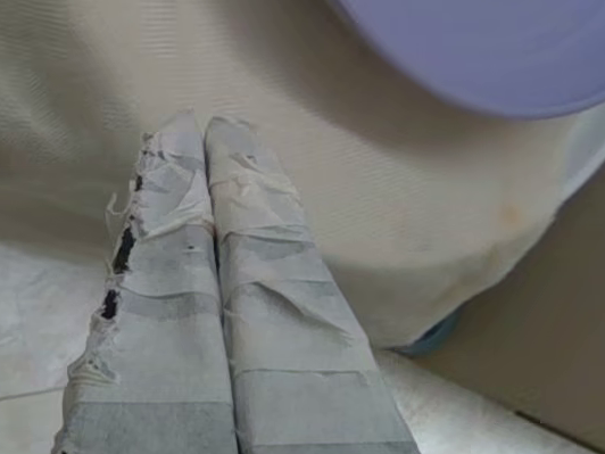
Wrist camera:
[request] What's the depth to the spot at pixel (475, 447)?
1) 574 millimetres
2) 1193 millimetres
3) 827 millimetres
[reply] 2
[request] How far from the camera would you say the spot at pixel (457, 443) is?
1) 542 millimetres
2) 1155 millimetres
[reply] 2
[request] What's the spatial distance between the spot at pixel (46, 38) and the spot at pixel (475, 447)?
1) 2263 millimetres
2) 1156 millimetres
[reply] 2
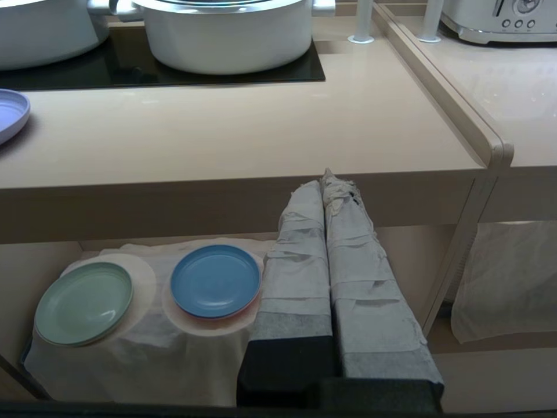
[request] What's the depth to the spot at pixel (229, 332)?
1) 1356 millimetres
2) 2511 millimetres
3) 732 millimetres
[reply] 3
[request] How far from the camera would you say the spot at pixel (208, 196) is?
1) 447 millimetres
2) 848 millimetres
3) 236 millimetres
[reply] 1
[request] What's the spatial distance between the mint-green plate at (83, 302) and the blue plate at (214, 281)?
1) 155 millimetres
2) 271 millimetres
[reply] 2
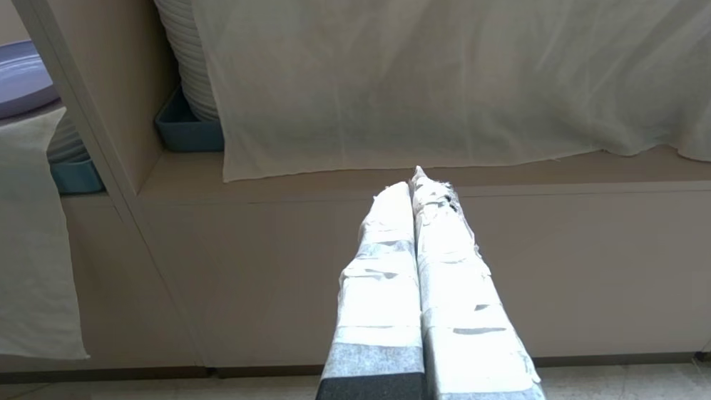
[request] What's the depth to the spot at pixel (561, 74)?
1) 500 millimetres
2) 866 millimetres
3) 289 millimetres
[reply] 1
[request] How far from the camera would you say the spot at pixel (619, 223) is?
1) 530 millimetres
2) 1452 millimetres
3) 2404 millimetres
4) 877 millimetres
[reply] 1
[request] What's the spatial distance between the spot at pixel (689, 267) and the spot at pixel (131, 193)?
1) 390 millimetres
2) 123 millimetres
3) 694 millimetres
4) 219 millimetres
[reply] 3
